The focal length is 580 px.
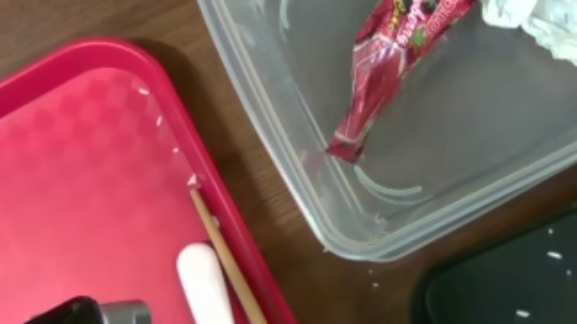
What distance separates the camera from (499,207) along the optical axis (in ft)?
0.996

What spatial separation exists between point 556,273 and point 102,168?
258 mm

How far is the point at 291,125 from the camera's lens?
24.2cm

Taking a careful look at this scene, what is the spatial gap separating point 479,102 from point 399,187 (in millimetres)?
66

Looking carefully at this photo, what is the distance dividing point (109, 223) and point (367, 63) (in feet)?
0.557

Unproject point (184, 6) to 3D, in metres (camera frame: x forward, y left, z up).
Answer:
(0.356, 0.061, 0.094)

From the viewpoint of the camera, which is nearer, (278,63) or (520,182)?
(520,182)

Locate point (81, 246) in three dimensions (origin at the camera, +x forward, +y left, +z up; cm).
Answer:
(34.7, 11.3, -4.6)

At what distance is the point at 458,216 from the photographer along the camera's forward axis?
0.213 meters

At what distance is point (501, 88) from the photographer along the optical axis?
31.0 cm

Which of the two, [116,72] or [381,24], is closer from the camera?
[381,24]

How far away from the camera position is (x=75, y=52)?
1.137 feet

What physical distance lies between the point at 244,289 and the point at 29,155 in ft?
0.489

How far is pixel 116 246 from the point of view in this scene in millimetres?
343

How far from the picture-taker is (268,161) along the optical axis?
13.18 inches

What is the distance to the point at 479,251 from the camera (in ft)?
0.992
